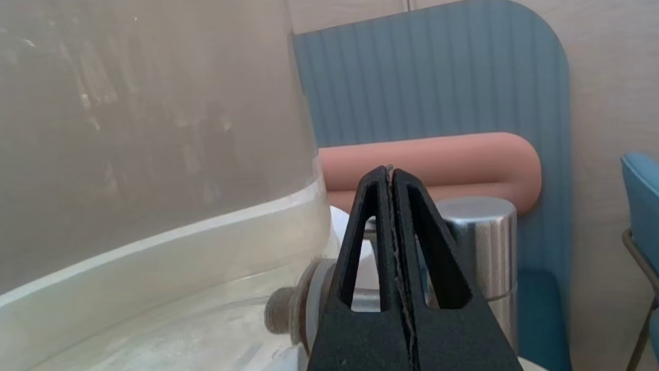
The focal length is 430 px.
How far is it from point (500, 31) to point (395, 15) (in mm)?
233

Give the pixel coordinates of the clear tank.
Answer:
[94,123]

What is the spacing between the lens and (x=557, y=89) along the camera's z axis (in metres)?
0.893

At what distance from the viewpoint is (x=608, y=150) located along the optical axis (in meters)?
0.908

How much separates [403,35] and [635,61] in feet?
1.577

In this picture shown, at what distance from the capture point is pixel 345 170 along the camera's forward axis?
1.096 m

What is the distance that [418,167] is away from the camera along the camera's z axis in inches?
40.49

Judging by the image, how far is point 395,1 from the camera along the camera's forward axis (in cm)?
96.4

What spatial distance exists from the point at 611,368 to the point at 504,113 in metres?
0.760

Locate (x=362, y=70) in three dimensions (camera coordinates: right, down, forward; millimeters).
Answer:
(83, -279, 1045)

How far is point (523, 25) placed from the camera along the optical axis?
87.5 cm

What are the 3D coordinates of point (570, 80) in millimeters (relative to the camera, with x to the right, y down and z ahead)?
(514, -224, 887)

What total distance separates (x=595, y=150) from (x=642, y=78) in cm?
16.7

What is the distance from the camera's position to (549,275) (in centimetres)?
103.0

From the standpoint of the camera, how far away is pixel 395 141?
3.515 feet

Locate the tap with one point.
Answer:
(486, 248)
